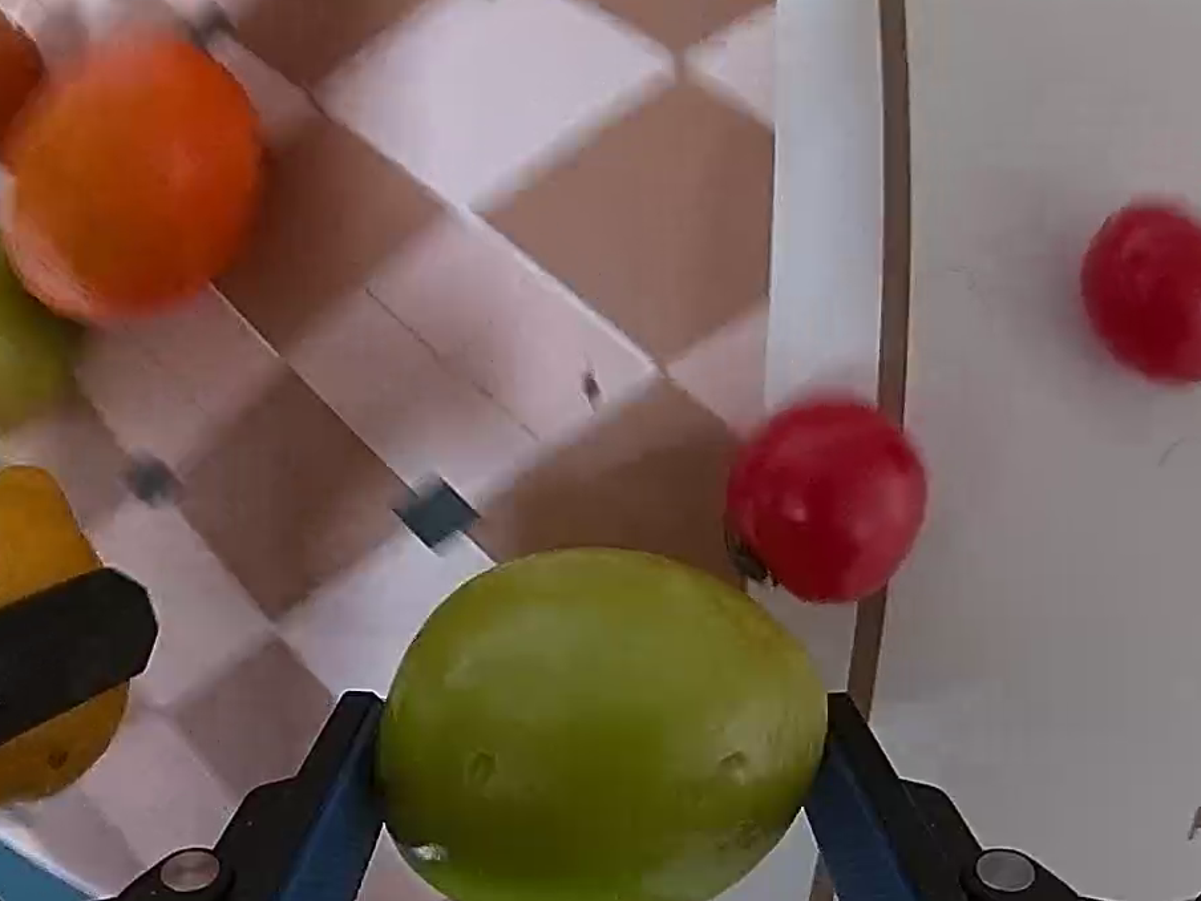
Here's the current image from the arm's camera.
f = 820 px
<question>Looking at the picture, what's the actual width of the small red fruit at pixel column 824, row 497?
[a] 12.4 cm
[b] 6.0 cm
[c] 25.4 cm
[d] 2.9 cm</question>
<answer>d</answer>
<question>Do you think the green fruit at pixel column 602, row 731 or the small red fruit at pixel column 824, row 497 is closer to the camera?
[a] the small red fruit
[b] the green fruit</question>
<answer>b</answer>
